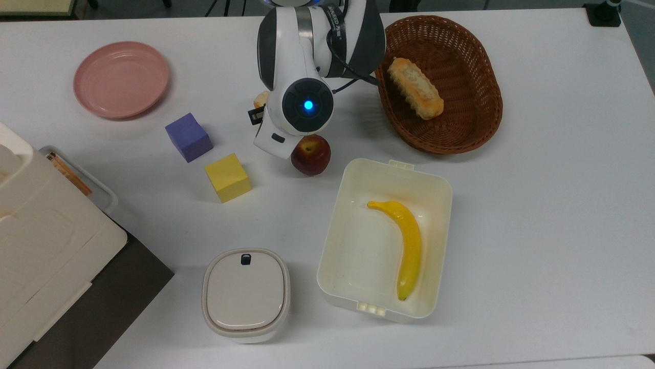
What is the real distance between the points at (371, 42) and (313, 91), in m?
0.114
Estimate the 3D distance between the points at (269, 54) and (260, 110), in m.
0.270
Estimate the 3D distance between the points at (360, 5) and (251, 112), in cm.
29.0
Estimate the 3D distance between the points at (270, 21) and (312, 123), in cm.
14.9
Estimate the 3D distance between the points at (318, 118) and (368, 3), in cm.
18.1
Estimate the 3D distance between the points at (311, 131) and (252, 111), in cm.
24.2
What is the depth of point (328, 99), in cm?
59.8
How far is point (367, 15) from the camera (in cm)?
62.8
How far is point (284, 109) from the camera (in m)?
0.592
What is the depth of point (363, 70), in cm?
65.1
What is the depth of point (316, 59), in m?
0.624
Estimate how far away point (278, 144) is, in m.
0.741
